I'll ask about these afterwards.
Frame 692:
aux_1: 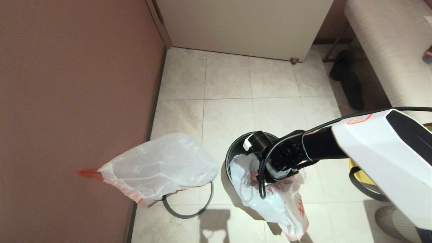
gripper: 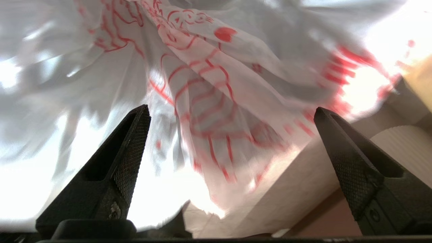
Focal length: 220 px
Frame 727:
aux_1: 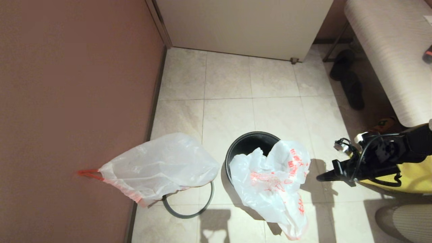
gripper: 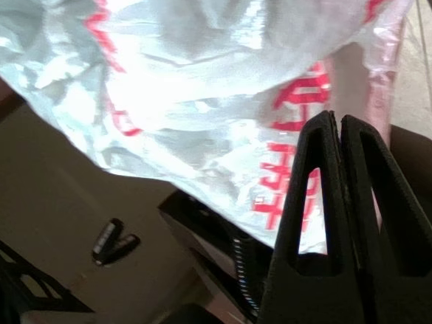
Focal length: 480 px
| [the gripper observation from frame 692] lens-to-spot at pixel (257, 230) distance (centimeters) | 115 |
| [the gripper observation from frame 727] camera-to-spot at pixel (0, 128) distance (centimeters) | 89 |
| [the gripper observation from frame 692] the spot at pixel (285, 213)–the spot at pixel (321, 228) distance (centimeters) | 23 |
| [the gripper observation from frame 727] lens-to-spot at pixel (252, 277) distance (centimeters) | 47 |
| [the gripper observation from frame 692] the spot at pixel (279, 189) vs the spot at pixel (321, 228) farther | spot at pixel (321, 228) |
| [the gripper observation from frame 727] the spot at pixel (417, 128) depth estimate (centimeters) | 53 |
